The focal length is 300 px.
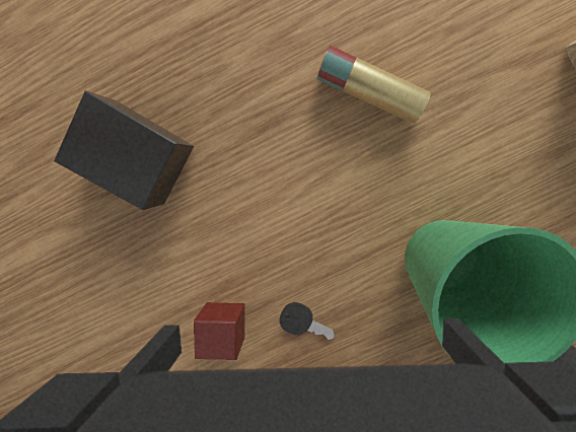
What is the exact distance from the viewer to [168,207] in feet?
0.74

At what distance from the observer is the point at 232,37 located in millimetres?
203

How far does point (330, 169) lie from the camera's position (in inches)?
8.37

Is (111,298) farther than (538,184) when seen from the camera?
Yes

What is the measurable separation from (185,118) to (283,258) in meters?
0.12

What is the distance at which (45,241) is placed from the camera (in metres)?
0.24

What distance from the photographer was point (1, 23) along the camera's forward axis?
21.2cm

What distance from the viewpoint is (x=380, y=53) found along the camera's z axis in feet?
0.65

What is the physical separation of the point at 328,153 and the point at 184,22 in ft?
0.41

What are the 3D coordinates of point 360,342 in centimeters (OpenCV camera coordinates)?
(5.8, 10.0, 23.4)

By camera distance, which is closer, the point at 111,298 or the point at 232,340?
the point at 232,340

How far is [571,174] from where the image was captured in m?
0.20

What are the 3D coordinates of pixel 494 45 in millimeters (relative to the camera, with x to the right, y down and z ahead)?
(138, -113, 191)

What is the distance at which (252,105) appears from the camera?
209 millimetres

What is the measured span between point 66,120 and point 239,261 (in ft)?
0.50

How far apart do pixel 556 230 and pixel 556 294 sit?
0.09 m
